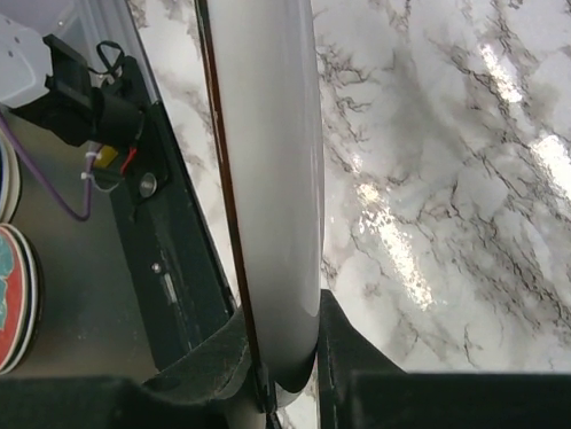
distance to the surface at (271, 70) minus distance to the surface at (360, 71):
-35.0cm
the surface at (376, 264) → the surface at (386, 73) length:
16.7cm
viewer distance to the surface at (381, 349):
36.4cm
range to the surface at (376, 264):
37.7cm
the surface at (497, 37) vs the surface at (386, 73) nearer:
The surface at (497, 37)
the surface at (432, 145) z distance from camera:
36.2cm
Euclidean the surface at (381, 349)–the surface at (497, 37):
26.4cm
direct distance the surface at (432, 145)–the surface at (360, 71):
10.2cm
